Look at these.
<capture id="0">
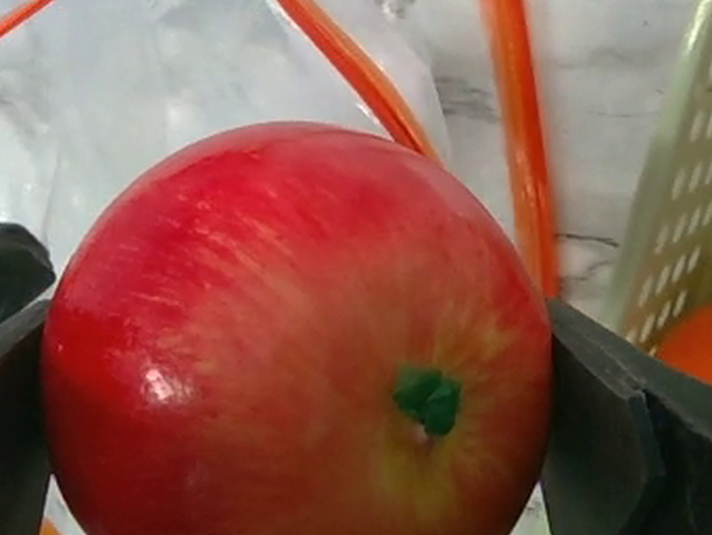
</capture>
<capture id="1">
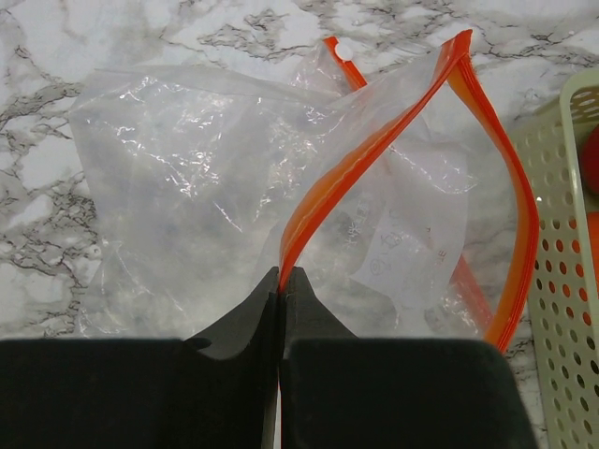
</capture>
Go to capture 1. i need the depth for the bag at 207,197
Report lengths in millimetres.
296 mm
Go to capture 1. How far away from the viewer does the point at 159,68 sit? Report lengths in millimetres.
298 mm
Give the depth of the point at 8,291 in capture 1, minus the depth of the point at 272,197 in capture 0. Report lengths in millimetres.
190 mm
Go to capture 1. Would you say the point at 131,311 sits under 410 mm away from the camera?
yes
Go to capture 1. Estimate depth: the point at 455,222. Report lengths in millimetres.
291 mm
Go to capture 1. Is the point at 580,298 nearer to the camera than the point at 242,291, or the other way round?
the point at 580,298
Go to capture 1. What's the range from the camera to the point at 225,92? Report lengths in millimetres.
297 mm
